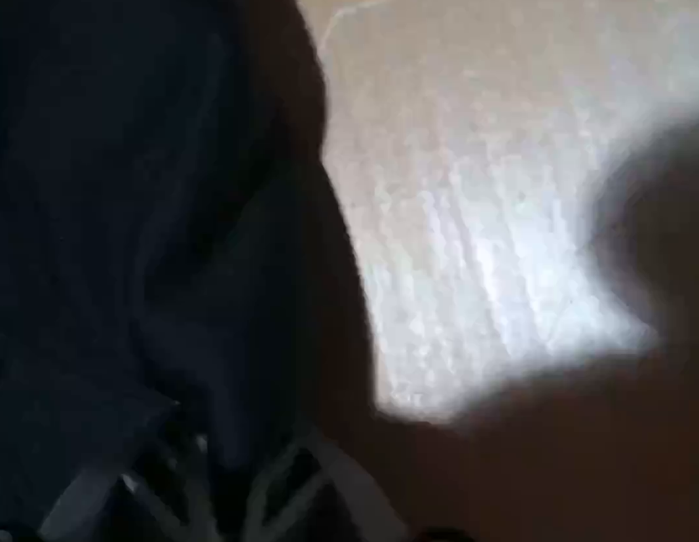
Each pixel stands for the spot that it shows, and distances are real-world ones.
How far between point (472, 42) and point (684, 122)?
35 mm

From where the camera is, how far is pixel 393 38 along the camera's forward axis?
0.115 m

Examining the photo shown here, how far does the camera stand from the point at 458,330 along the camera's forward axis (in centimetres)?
11.0

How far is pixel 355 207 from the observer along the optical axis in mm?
119

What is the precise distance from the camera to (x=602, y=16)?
3.87 inches

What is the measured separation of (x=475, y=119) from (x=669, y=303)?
0.041m

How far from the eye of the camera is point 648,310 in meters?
0.097

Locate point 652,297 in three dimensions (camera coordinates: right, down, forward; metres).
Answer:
(0.044, 0.004, 0.097)

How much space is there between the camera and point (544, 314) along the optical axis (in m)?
0.104

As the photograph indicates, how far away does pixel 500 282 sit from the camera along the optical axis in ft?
0.351

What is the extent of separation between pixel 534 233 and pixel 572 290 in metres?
0.010

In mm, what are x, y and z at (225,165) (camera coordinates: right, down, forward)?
(-20, -18, 106)

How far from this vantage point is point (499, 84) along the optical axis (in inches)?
4.18

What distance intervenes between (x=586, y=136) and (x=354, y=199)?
0.133 feet

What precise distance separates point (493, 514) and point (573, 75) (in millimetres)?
72

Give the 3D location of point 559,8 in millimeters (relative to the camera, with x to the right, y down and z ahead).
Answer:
(34, -41, 101)

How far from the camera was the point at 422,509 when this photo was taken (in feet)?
0.375

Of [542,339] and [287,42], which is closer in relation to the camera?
[542,339]

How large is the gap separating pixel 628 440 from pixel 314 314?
5.6cm
